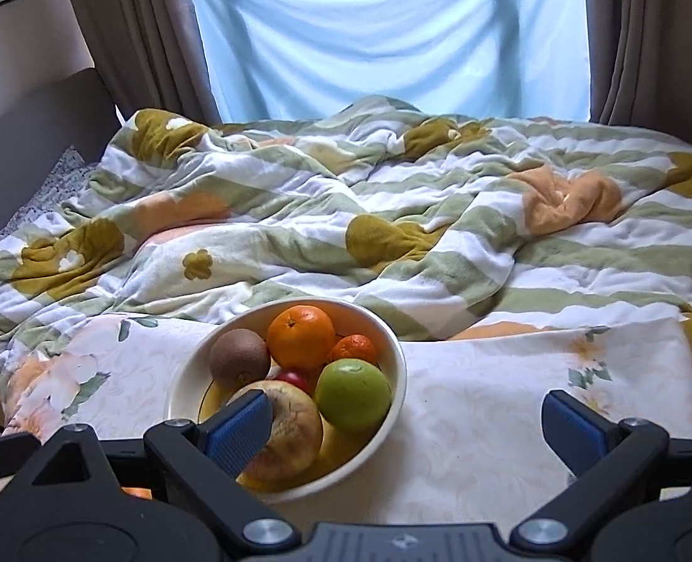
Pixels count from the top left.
- How much distance lies between the spot at 402,58 and the spot at 575,166, point to point? I need it in cm.
- 72.0 cm
- Does the spot at 468,483 sit beyond the 70 cm mark from the camera? (yes/no)
- No
- What is the Euclidean distance between the spot at 444,368 and the spot at 472,350? I need it in cm.
- 3.7 cm
- dist the spot at 297,12 to the spot at 64,74? I need it in cm.
- 90.1 cm
- What's farther from the viewpoint: the spot at 444,368 or the spot at 575,166?
- The spot at 575,166
- Find out if the spot at 402,58 is farther than 70 cm from the camera
(yes/no)
- Yes
- Given 300 cm, is the spot at 297,12 nearer the camera than that? (yes/no)
- Yes
